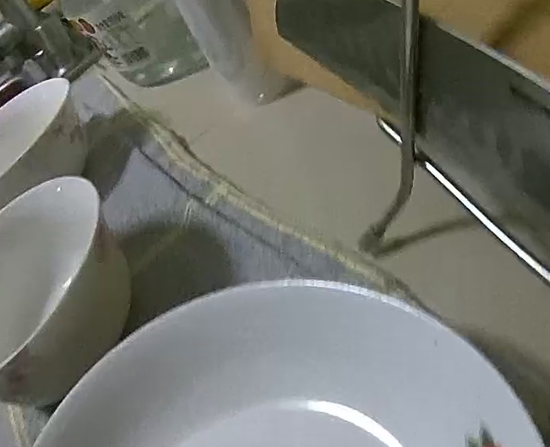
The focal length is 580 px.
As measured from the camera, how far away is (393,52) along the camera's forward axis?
165mm

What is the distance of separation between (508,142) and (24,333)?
9.89 inches

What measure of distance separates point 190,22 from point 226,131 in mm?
69

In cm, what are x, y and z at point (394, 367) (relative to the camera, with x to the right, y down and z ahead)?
(3.1, 3.7, 14.4)

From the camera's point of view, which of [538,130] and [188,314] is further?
[188,314]

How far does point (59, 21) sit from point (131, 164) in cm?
30.0

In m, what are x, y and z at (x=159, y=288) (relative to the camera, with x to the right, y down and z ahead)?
(-0.053, 0.028, 0.262)

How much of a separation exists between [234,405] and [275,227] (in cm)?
10.0

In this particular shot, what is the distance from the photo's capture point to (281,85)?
0.34 meters

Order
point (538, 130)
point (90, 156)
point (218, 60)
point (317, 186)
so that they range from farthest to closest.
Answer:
point (90, 156), point (218, 60), point (317, 186), point (538, 130)

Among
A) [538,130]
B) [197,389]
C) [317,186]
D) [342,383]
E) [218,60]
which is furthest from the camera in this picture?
[218,60]

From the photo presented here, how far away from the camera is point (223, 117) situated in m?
0.35

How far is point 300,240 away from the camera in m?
0.25

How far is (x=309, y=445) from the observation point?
0.16m

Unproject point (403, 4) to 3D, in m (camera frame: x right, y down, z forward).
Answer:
(0.032, -0.059, 0.144)

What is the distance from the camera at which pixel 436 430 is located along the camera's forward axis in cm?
13.2

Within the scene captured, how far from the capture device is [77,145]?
1.152 feet

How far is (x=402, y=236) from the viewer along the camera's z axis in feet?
0.75

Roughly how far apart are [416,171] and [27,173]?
21.9 centimetres

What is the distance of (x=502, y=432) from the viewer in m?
0.11

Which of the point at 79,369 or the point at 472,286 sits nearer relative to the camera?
the point at 472,286

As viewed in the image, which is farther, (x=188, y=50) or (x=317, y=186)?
(x=188, y=50)

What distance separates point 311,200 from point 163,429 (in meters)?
0.13
